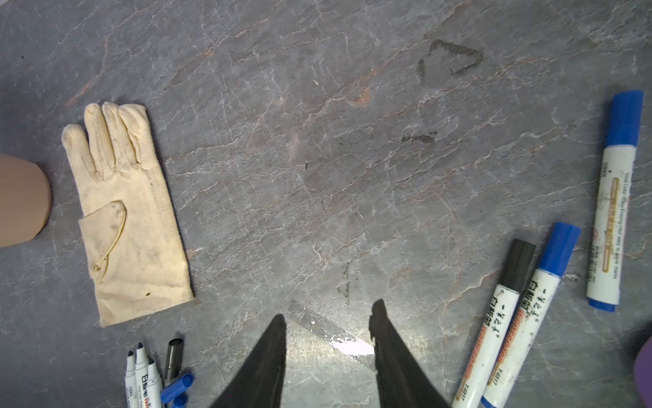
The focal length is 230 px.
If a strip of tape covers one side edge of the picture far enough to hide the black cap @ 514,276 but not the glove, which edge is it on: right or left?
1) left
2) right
2) right
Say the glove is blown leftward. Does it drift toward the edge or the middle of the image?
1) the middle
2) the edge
2) the edge
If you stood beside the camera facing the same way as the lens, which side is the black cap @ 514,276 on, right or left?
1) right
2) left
1) right
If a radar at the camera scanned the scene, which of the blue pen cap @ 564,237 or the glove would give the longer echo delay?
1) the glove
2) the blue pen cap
1) the glove
